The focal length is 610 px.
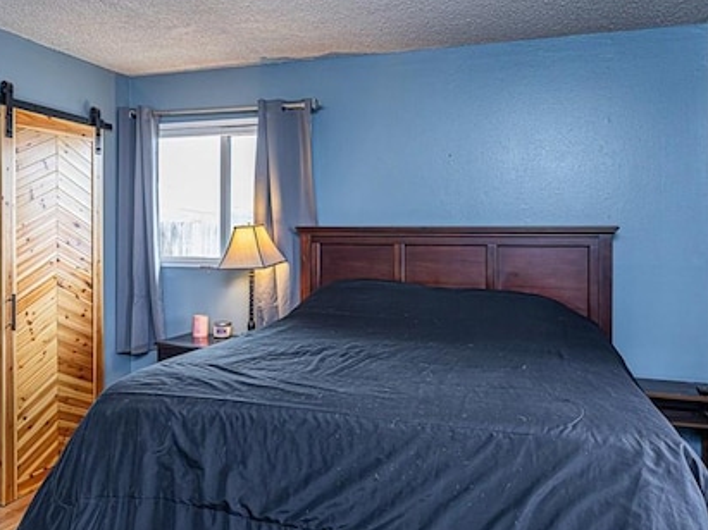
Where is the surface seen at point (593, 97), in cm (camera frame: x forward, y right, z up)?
(327, 127, 90)

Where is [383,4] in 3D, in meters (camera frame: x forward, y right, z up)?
(2.77, 0.13, 1.21)

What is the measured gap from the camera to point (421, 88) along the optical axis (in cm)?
353

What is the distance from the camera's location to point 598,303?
10.6ft

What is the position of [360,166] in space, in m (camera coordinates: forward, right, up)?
(3.67, 0.04, 0.60)

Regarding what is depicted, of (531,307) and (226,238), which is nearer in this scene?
(531,307)

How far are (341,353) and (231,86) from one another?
7.35 ft

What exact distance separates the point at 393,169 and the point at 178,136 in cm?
155

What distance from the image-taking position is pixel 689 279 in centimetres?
321

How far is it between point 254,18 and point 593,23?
1.70m

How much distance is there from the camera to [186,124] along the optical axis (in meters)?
4.02

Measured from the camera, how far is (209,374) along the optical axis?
6.82ft

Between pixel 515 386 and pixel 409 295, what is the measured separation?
1.31 meters

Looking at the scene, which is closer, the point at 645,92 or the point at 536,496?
the point at 536,496

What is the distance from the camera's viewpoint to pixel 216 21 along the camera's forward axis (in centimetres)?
297

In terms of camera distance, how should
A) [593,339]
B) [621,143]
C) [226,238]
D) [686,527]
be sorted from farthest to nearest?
[226,238] > [621,143] > [593,339] > [686,527]

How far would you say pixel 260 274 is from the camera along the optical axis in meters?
3.75

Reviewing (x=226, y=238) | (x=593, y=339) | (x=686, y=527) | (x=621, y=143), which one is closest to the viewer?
(x=686, y=527)

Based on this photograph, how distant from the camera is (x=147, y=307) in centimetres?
396

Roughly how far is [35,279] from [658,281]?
3.32m

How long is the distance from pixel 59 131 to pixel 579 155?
9.56ft

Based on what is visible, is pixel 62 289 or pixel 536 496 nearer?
pixel 536 496

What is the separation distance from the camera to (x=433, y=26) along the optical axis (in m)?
3.09
